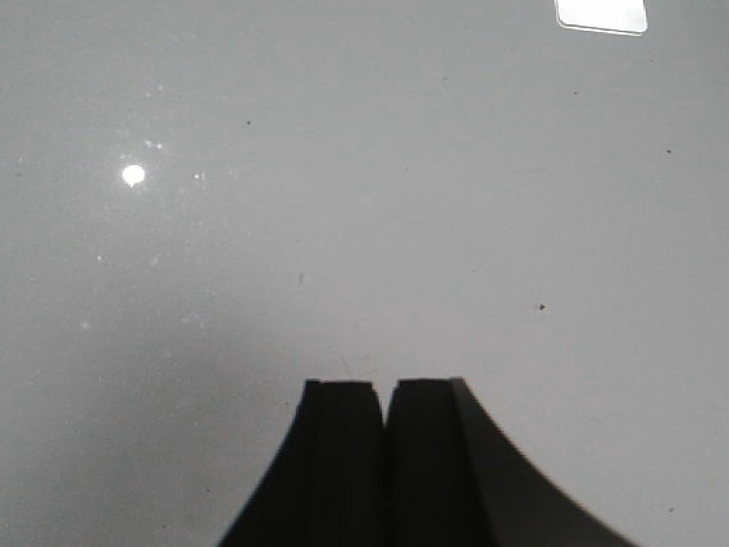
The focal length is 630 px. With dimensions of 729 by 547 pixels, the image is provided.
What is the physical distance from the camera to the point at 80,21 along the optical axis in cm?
43.5

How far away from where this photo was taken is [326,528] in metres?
0.076

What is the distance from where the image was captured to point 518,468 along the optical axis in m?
0.085

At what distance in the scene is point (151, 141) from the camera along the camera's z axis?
0.405 meters

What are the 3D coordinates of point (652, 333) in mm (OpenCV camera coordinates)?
(180, 38, 396)

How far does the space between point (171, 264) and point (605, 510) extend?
282 millimetres

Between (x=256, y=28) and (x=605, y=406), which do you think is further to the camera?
(x=256, y=28)

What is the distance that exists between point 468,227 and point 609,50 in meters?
0.201

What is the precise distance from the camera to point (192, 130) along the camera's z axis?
0.412 m

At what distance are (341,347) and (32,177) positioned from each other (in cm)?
21.3

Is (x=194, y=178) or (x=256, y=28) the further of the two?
(x=256, y=28)

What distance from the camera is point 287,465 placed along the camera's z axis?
8.8cm

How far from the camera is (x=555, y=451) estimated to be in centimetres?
36.0

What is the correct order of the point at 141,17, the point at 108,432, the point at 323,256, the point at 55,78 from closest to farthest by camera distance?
the point at 108,432, the point at 323,256, the point at 55,78, the point at 141,17

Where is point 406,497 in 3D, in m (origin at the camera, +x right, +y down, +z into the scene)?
(0.006, 0.030, 0.085)

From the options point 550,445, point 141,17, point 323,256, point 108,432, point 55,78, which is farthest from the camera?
point 141,17

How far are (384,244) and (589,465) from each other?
0.175 metres

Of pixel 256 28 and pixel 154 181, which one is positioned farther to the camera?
pixel 256 28

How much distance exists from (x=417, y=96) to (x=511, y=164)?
0.083 metres

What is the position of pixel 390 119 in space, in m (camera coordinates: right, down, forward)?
(0.018, -0.107, 0.435)

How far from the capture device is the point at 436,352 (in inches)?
14.73

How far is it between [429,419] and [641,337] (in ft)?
1.106

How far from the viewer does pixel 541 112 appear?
0.453m
